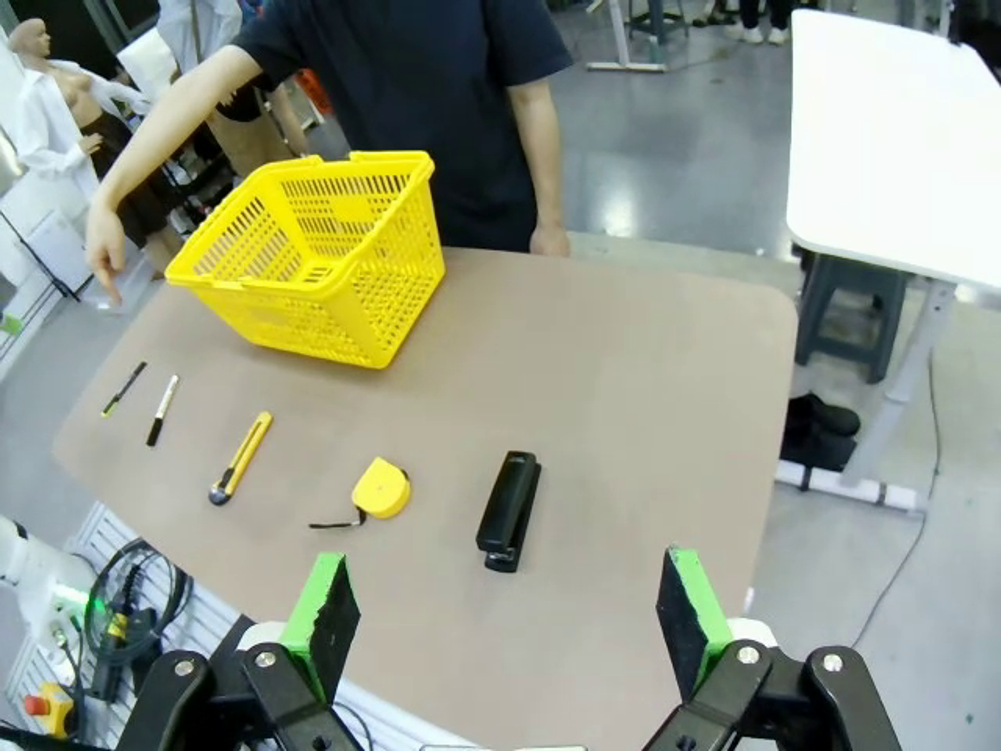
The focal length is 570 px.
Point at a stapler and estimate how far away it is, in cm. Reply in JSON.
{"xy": [509, 510], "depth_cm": 52.6}
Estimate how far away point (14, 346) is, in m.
3.079
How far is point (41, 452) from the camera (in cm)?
235.7
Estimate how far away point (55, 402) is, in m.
2.577
